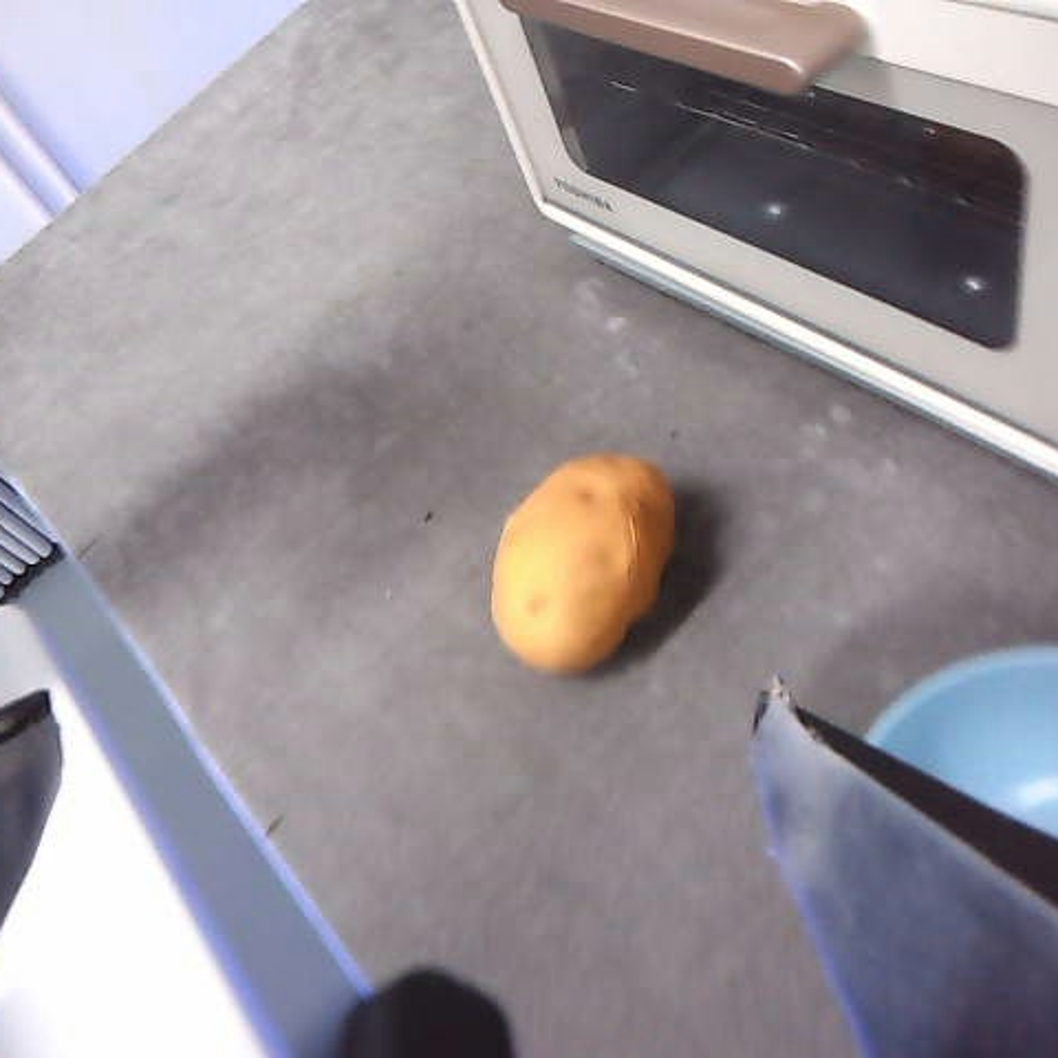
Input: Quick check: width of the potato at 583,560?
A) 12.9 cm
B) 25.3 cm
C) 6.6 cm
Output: C) 6.6 cm
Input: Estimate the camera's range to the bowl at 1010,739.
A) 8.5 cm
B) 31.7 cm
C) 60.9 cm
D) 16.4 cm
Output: B) 31.7 cm
